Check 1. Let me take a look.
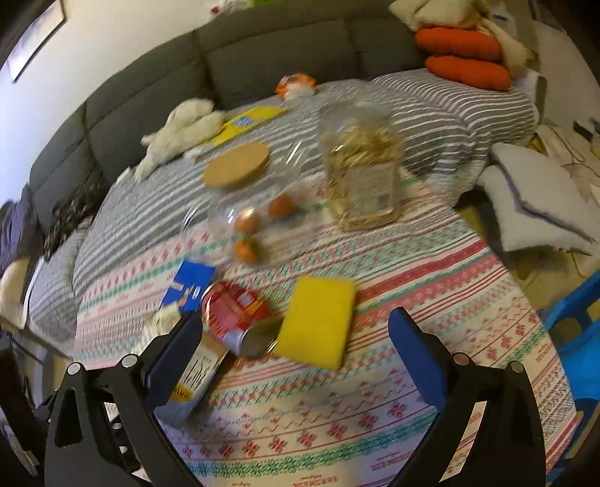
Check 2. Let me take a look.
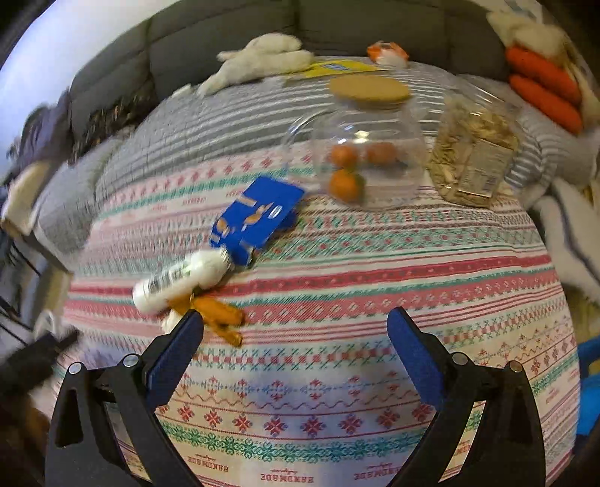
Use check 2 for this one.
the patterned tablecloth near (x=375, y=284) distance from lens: 19.7 centimetres
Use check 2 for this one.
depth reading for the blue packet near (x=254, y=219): 23.8 centimetres
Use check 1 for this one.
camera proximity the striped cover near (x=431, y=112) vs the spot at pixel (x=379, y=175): The spot at pixel (x=379, y=175)
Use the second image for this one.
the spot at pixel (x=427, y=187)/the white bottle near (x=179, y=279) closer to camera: The white bottle near (x=179, y=279)
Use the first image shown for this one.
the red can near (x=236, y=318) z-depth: 22.4 centimetres
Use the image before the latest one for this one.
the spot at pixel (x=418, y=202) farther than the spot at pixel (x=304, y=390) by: 11.4 centimetres
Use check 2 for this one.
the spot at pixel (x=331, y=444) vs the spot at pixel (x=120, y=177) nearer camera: The spot at pixel (x=331, y=444)
